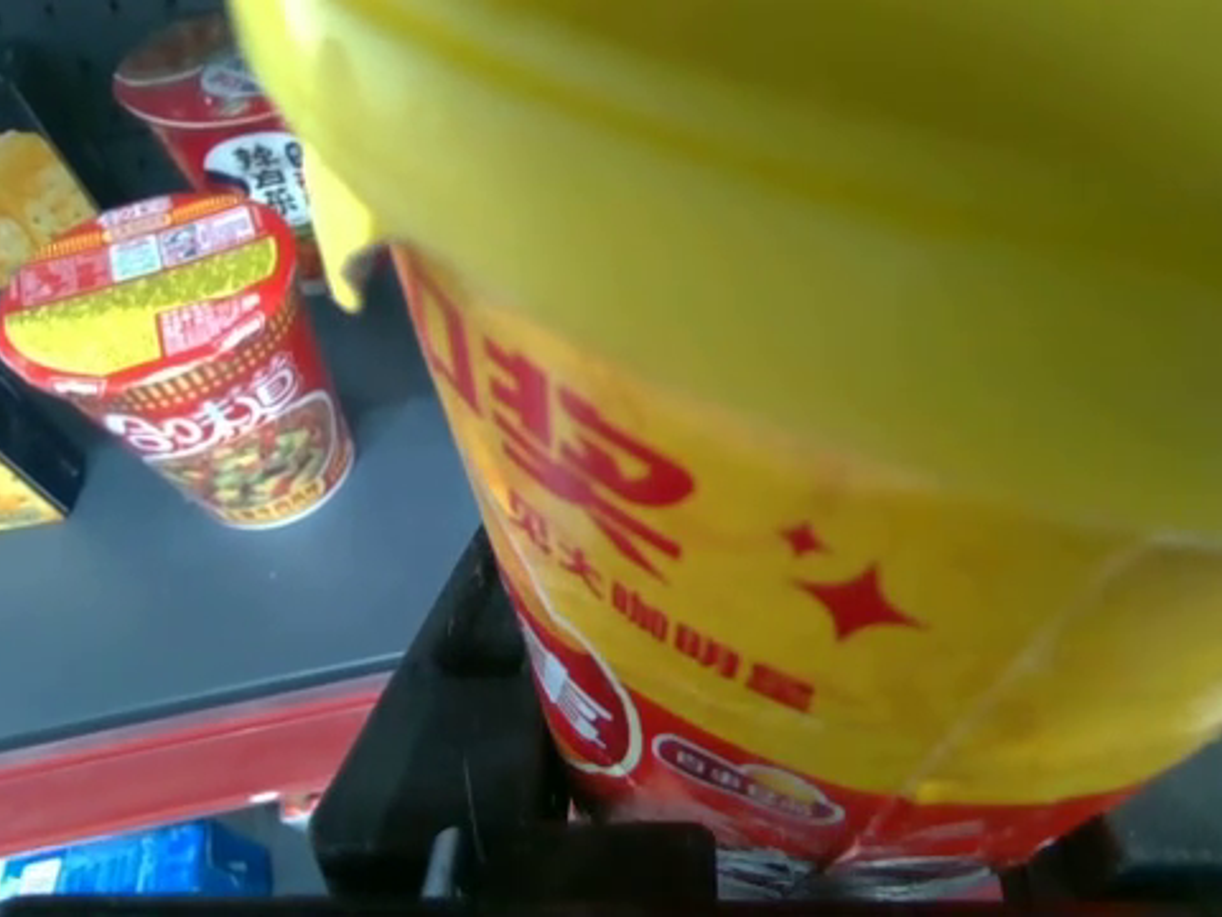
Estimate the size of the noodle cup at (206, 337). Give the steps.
Actual size ~ 8.9 cm
Edges: (130, 446), (285, 225)
Apparent size = sqrt((285 - 130)**2 + (446 - 225)**2) = 270 px
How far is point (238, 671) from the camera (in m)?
0.301
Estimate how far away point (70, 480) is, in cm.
33.9
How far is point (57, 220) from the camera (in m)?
0.390
